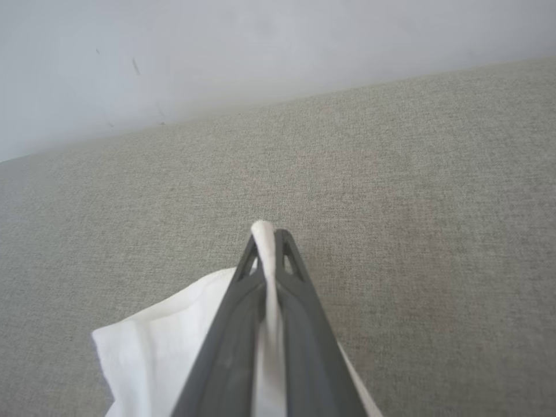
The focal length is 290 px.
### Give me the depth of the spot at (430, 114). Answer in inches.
6.7 inches, roughly.

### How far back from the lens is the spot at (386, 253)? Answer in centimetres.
I'd say 13.0 centimetres.

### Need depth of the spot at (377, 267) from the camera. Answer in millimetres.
Estimated at 128 millimetres.

